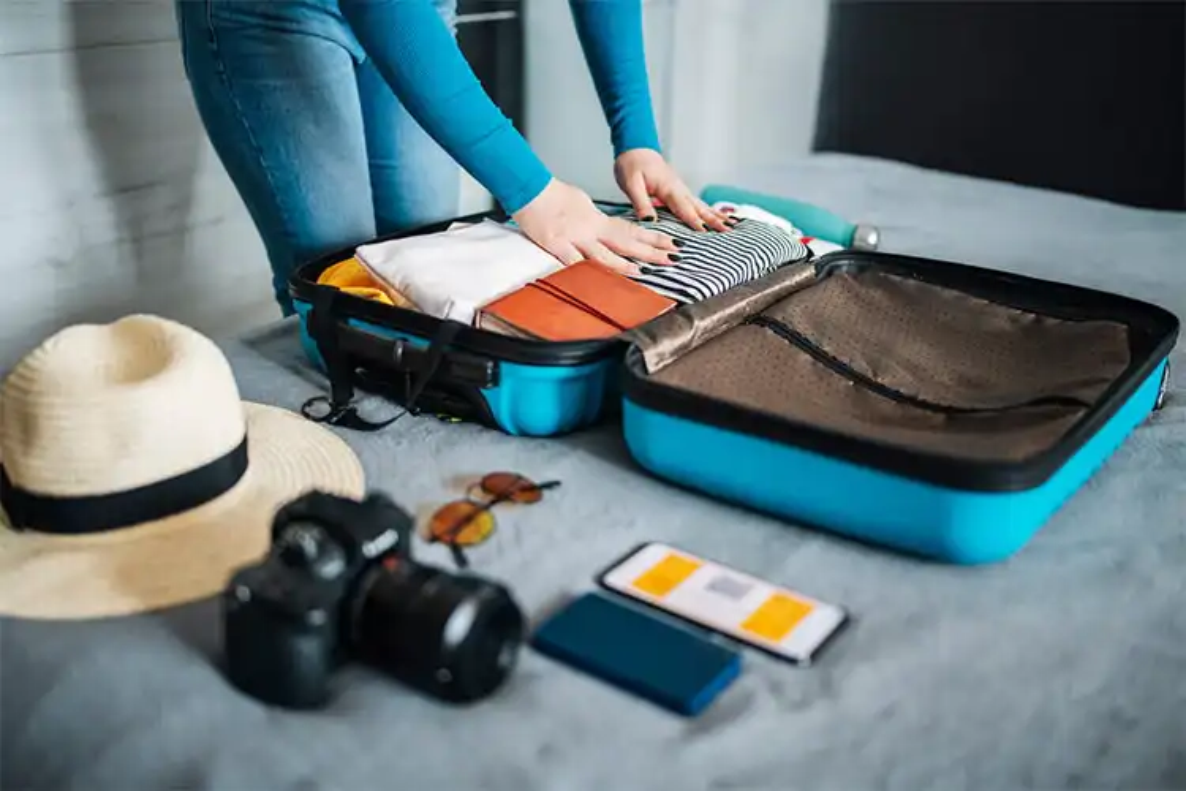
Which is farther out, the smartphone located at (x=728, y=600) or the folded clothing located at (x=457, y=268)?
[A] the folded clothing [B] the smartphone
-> A
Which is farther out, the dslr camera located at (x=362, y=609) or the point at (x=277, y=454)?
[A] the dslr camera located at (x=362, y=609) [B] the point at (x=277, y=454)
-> B
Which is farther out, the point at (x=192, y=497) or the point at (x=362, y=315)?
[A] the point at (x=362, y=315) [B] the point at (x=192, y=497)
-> A
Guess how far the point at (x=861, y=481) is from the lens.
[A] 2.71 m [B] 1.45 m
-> B
